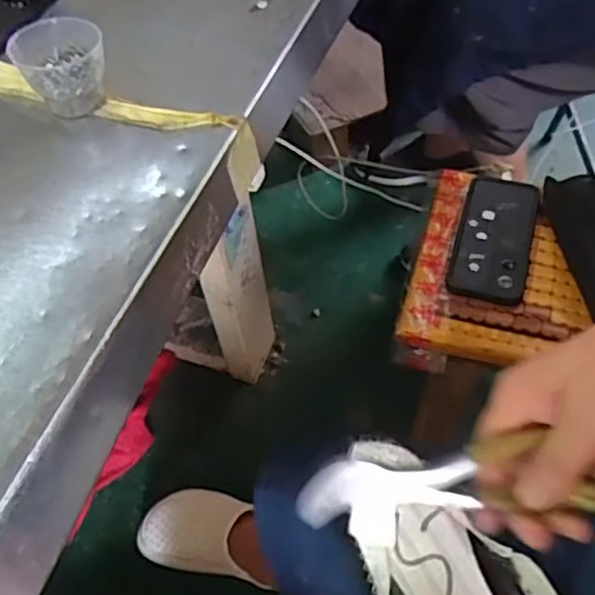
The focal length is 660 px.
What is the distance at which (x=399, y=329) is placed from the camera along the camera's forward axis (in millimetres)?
674

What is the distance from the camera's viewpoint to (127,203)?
44.9cm

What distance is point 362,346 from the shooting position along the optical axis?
1241mm

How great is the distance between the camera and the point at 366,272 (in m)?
1.29

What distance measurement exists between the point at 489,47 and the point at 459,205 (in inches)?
9.19

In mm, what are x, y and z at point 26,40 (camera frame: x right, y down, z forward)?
(-194, -185, 485)

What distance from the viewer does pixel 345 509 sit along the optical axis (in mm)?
360

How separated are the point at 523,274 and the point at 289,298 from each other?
0.65m

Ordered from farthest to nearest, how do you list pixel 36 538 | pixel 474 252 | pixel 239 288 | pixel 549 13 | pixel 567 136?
pixel 567 136, pixel 239 288, pixel 549 13, pixel 474 252, pixel 36 538

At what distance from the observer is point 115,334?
392 mm

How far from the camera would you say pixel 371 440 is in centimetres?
48.9

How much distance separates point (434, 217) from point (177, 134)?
361 mm

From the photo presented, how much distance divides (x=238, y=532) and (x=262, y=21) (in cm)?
66.8

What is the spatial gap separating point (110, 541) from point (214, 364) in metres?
0.31

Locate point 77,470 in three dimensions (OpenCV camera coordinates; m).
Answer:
(-0.120, 0.095, 0.371)

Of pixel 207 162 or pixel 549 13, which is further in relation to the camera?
pixel 549 13

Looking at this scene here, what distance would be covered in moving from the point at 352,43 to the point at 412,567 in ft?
4.29

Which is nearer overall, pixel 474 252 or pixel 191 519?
pixel 474 252

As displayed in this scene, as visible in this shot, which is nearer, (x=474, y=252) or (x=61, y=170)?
(x=61, y=170)

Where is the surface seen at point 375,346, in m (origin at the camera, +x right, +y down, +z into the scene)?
(0.149, 0.092, 1.244)

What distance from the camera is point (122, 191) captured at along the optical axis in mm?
455

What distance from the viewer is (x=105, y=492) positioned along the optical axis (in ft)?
3.55

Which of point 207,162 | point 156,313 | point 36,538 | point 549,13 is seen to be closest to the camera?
point 36,538
